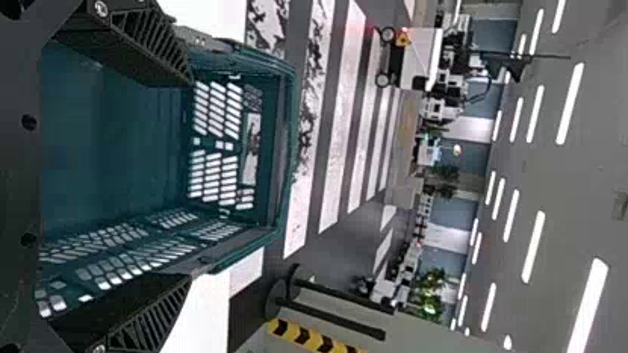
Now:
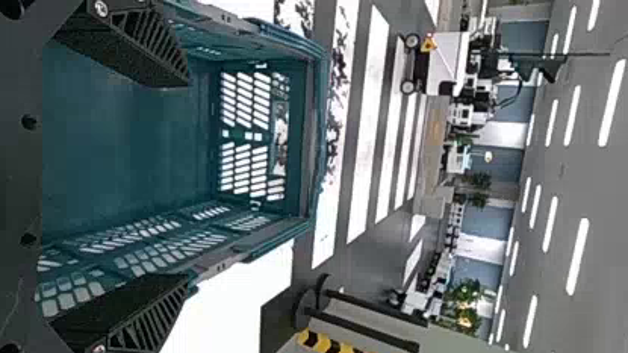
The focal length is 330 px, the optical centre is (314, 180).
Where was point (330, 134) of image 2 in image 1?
[304, 125]
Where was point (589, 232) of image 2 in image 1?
[545, 224]
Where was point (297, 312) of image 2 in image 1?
[267, 303]
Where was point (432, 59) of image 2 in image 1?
[406, 54]
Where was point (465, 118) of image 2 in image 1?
[436, 112]
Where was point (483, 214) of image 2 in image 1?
[450, 205]
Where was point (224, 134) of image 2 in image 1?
[195, 141]
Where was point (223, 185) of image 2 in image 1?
[192, 192]
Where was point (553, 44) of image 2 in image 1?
[520, 44]
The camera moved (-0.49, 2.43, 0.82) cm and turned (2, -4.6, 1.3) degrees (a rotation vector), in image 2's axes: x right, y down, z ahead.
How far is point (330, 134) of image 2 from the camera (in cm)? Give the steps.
In image 1: (304, 125)
Lens distortion: small
Corrected for the turn = (304, 125) rotated by (-2, 4.6, -1.3) degrees = (329, 137)
Parallax in y = 137 - 134 = 3 px, too small to triangulate
Depth by eye ~ 252.9 cm
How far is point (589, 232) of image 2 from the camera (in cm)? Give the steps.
In image 1: (545, 224)
Lens distortion: small
Corrected for the turn = (545, 224) rotated by (-2, 4.6, -1.3) degrees = (589, 233)
Parallax in y = 233 - 232 = 1 px, too small to triangulate
Depth by eye ~ 487.6 cm
